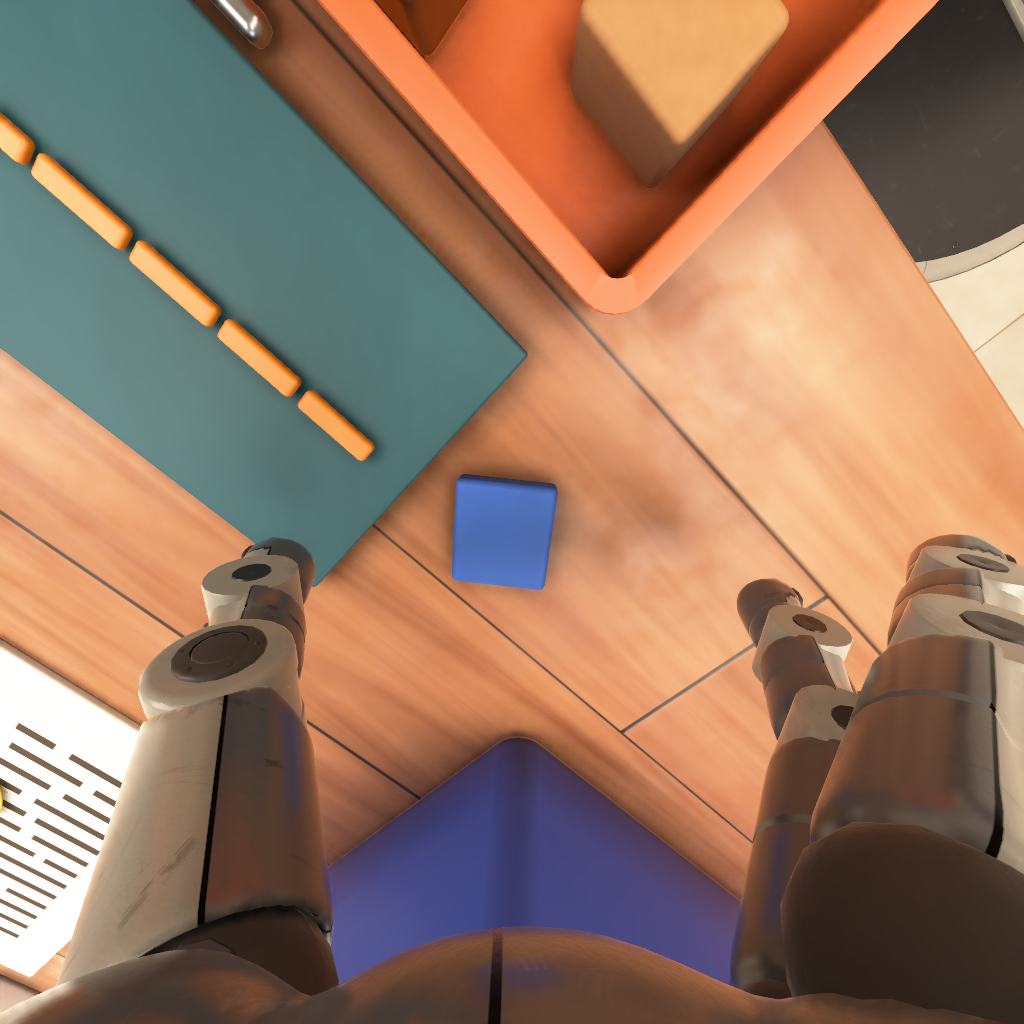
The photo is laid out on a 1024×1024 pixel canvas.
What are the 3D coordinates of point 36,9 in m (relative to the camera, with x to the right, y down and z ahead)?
(-0.162, -0.171, 0.140)

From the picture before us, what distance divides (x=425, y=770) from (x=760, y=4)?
0.37m

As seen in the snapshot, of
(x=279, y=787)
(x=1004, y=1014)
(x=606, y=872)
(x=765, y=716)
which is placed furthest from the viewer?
(x=765, y=716)

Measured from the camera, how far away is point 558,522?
20.8cm

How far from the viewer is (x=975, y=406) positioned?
0.18m

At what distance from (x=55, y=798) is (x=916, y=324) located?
582 millimetres

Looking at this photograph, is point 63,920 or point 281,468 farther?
point 63,920

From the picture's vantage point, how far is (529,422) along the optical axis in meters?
0.19

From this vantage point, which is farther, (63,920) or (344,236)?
(63,920)

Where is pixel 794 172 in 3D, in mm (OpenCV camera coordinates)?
(106, -127, 154)

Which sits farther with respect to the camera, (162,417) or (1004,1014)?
(162,417)

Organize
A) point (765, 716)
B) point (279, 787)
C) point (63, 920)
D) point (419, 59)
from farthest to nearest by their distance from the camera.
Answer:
point (63, 920) > point (765, 716) > point (419, 59) > point (279, 787)

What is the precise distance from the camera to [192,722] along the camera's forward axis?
0.07 meters

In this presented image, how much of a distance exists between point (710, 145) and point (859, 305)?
0.285ft

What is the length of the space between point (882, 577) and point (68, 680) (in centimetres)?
47.8

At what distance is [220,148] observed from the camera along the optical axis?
0.495 ft

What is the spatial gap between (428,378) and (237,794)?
0.493 feet

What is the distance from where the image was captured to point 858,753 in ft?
0.17

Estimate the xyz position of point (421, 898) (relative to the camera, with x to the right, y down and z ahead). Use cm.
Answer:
(-4.6, 19.5, 20.8)

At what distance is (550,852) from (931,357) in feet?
0.92

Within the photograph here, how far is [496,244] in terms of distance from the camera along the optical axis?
6.58 inches

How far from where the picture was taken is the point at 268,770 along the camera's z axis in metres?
0.07

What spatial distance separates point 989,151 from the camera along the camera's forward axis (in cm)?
54.7
